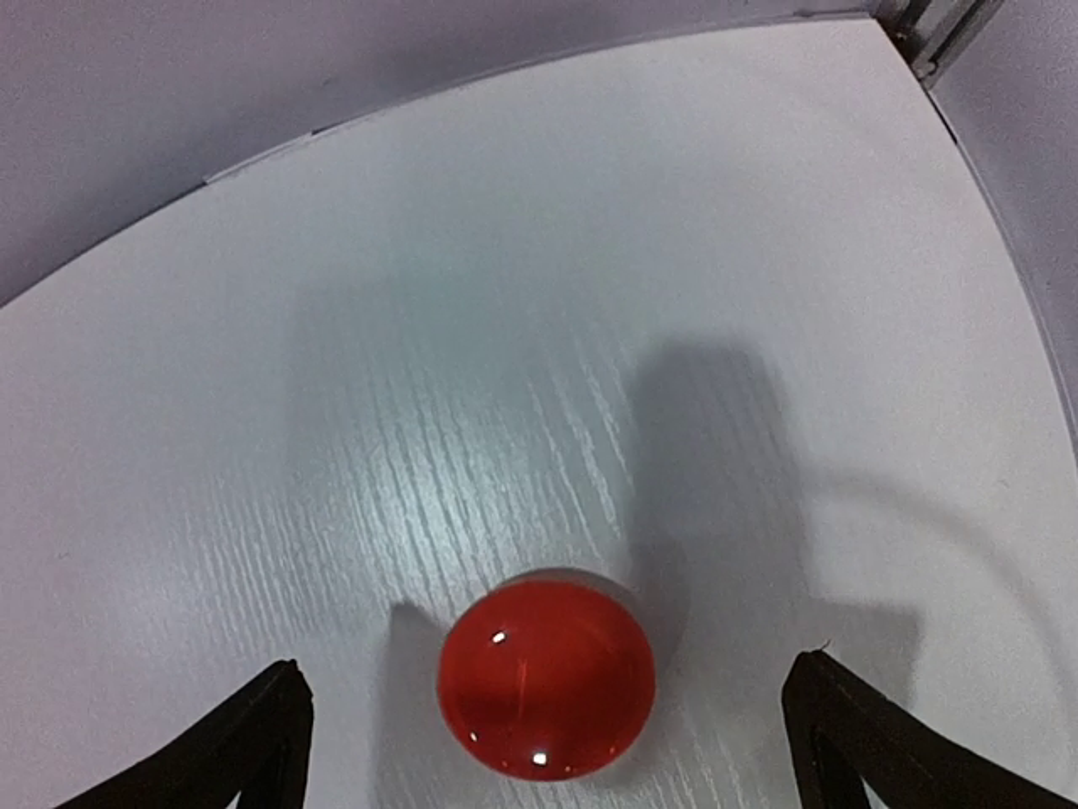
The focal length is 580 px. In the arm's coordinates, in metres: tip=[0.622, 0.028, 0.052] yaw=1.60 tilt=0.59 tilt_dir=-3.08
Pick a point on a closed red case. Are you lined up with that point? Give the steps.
Closed red case: pixel (548, 675)
Spot straight below the gripper: (550, 666)
Gap right in the image ≈ -0.001 m
Gap up in the image ≈ -0.002 m
Image right, in the arm's axes = (cos(yaw), sin(yaw)) = (cos(1.60), sin(1.60)) = (-0.029, 1.000)
Image up, in the arm's axes = (-sin(yaw), cos(yaw)) = (-1.000, -0.029)
Move = gap right * image right + gap up * image up = -0.001 * (-0.029, 1.000) + (-0.002) * (-1.000, -0.029) = (0.002, -0.001) m
Target = tip + move = (0.622, 0.028) + (0.002, -0.001) = (0.624, 0.027) m
Length of the move = sqrt(0.002^2 + (-0.001)^2) = 0.002 m
Lined up (within 0.02 m)? 0.002 < 0.02, so yes
